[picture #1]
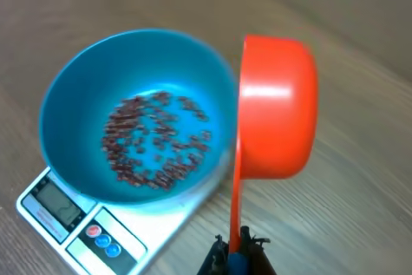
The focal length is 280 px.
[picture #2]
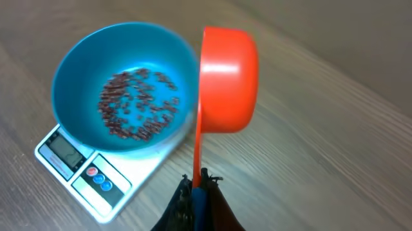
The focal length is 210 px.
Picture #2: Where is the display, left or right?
left

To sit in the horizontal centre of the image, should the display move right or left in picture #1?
right

